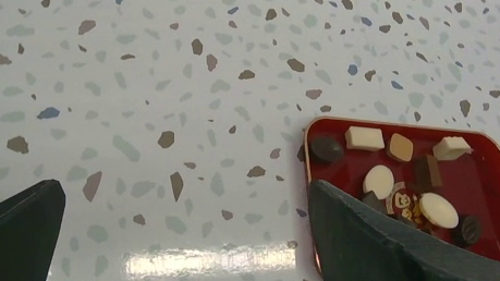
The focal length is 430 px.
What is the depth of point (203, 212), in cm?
37.9
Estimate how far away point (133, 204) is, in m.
0.369
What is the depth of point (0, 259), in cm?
10.1
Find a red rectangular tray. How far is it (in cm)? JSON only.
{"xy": [477, 183], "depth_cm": 46.1}
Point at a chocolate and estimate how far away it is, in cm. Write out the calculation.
Pixel: (325, 148)
Edge pixels: (309, 149), (342, 149)
Size in the image = 342 − 309 = 33 px
Actual size ≈ 3.4 cm
Distance from the camera = focal length × actual size / size in the image = 430 × 3.4 / 33 = 44.3 cm
